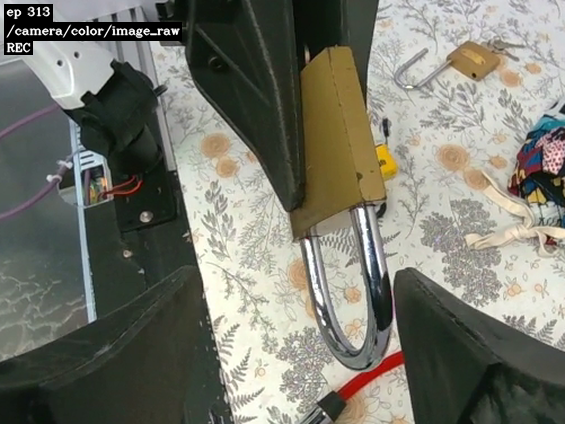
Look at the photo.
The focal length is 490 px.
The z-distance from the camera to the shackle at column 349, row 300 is 52 centimetres.
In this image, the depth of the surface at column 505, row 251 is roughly 53 centimetres.
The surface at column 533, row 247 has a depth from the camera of 53 centimetres.
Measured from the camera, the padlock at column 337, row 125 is 15 centimetres away.
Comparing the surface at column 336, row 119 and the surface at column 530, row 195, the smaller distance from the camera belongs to the surface at column 336, row 119.
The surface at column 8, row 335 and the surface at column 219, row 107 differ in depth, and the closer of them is the surface at column 219, row 107.
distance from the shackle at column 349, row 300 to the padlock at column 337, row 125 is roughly 40 centimetres
